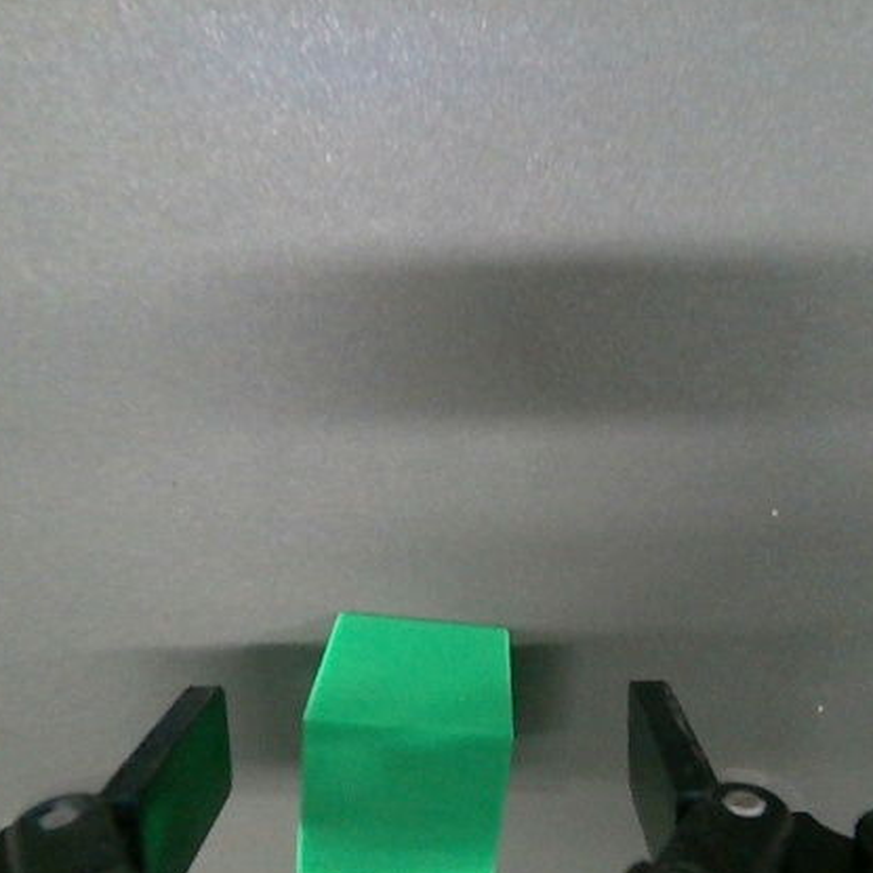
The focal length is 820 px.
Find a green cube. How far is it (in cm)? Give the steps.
Pixel: (407, 754)
Edge pixels: (302, 744), (509, 763)
Span in pixels = √((509 - 302)² + (763 - 744)²) = 208 px
Physical span ≈ 3.4 cm
Depth = focal length × physical span / span in pixels = 820 × 3.4 / 208 = 13.4 cm
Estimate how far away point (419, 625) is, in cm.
15.9
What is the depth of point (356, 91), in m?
0.13
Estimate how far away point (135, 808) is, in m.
0.12
